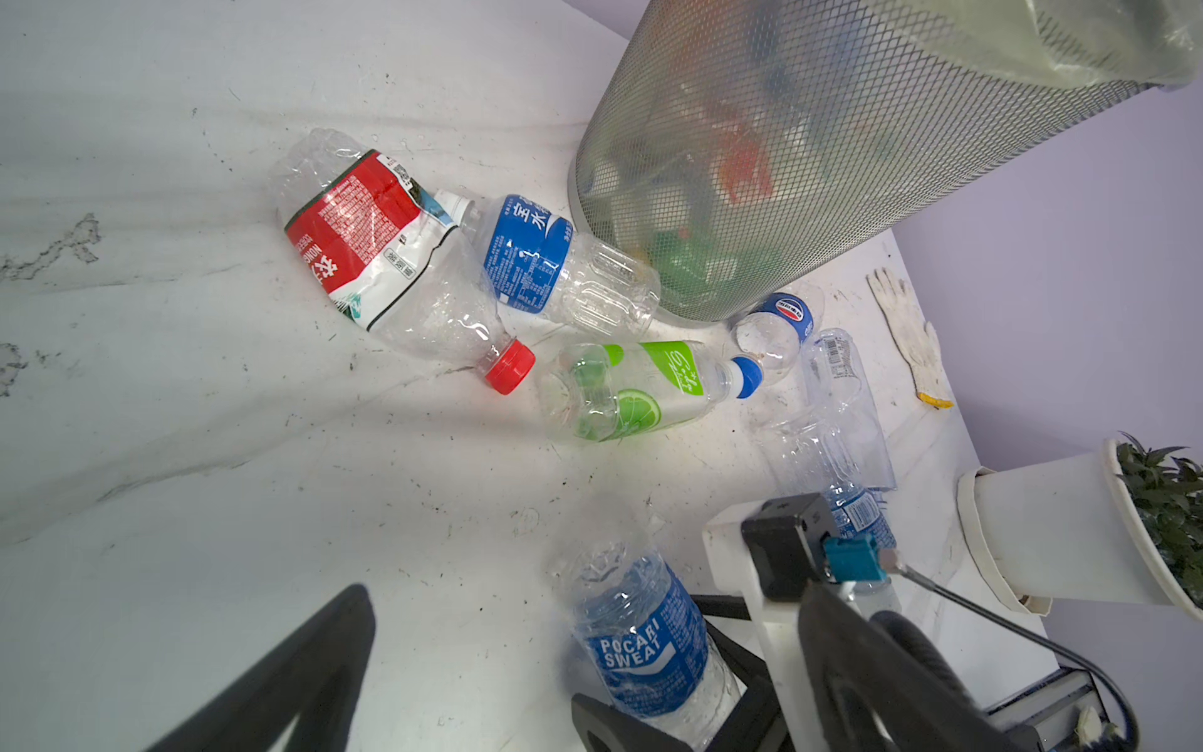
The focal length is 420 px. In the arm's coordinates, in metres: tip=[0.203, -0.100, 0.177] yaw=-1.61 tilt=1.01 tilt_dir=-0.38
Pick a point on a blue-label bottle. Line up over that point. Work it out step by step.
Blue-label bottle: at (644, 650)
Going straight down, the gripper lands at: (436, 604)
Error right in the picture ≈ 0.094 m
Error up in the picture ≈ -0.020 m
Picture right, in the arm's axes = (cos(yaw), sin(yaw)) = (cos(-1.61), sin(-1.61)) = (-0.039, -0.999)
Picture up, in the arm's axes = (-sin(yaw), cos(yaw)) = (0.999, -0.039)
Move = error right × picture right + error up × picture up = 0.094 × (-0.039, -0.999) + (-0.020) × (0.999, -0.039) = (-0.024, -0.093) m
Target = tip + move = (0.203, -0.100) + (-0.024, -0.093) = (0.179, -0.193) m
Distance to move = √((-0.024)² + (-0.093)²) = 0.096 m
Lined up before the move (within 0.02 m)? 0.096 ≥ 0.02, so no
